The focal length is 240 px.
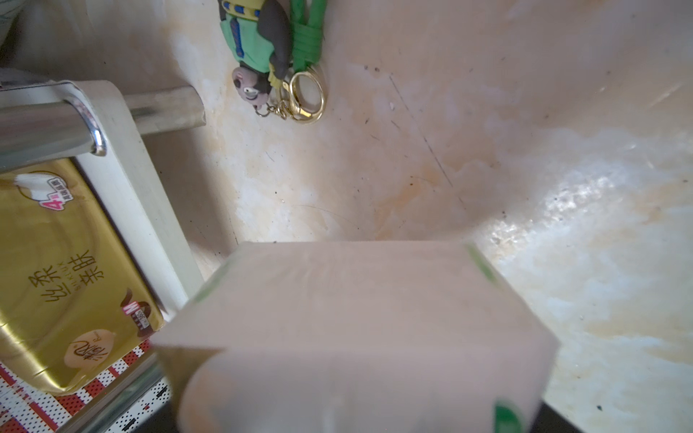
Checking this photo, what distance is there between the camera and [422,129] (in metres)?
0.118

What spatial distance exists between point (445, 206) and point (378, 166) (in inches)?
1.63

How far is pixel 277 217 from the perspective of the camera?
197 mm

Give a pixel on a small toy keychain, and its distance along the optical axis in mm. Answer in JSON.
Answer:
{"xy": [262, 56], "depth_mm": 122}

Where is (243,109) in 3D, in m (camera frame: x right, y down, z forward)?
(-0.071, -0.066, 0.165)

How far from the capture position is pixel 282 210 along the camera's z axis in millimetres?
191

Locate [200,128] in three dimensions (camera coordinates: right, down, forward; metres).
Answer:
(-0.118, -0.063, 0.194)

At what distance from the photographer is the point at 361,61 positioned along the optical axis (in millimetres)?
118

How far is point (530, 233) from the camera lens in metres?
0.116

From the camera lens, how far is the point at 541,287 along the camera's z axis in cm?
12.4

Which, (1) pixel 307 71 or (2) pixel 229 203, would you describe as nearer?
(1) pixel 307 71

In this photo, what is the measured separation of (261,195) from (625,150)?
0.662ft

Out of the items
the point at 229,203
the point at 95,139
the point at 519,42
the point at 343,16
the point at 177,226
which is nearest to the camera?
the point at 519,42

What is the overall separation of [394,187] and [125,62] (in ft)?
0.807

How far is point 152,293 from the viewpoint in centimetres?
22.5

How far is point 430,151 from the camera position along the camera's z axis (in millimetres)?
121

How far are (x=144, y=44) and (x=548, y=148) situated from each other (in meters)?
0.267

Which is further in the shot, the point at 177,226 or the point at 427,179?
the point at 177,226
